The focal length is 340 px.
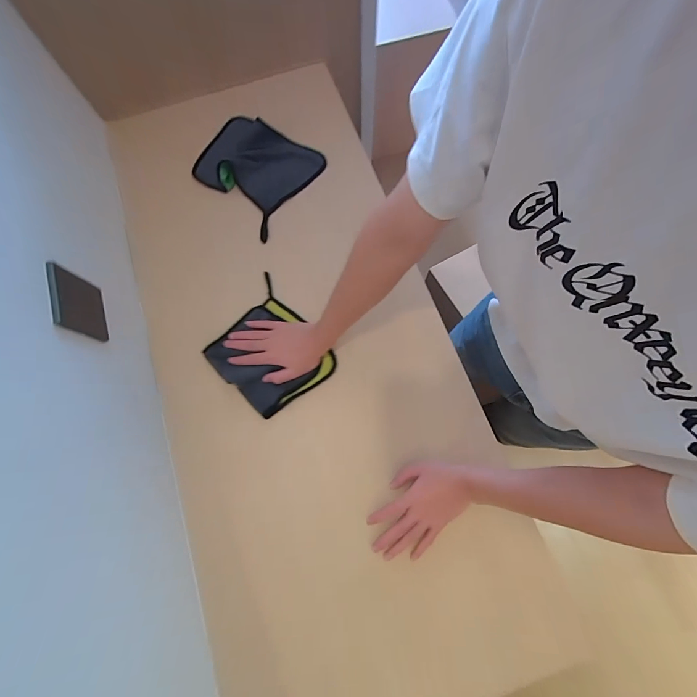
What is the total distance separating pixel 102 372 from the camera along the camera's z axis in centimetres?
61.6

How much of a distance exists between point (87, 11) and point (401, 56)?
35.55 inches

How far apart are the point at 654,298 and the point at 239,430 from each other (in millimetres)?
647

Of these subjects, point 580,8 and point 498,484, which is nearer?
point 580,8

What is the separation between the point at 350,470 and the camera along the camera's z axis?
687mm

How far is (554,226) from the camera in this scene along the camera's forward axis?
0.24 metres

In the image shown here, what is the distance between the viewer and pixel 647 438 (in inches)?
10.67

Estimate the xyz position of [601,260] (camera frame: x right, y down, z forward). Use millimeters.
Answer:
(168, -59, 229)

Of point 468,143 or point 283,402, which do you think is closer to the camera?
point 468,143

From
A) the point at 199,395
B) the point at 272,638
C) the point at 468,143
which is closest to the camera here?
the point at 468,143

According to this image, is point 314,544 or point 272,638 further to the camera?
point 314,544

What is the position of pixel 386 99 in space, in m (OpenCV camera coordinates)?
(0.138, -0.906, 1.250)

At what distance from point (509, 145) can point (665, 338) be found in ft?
0.54

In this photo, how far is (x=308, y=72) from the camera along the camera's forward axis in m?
0.75

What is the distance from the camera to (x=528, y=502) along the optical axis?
40.8cm

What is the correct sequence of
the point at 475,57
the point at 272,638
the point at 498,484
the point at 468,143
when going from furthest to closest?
the point at 272,638, the point at 498,484, the point at 468,143, the point at 475,57

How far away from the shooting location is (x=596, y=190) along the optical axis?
20.1 cm

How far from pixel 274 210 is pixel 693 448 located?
2.103 ft

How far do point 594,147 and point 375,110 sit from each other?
1330mm

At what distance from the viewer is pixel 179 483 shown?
61.1cm

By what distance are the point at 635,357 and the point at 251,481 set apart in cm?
61.0

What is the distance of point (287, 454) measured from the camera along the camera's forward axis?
0.68m

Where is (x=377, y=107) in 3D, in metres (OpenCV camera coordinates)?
(0.108, -0.884, 1.261)
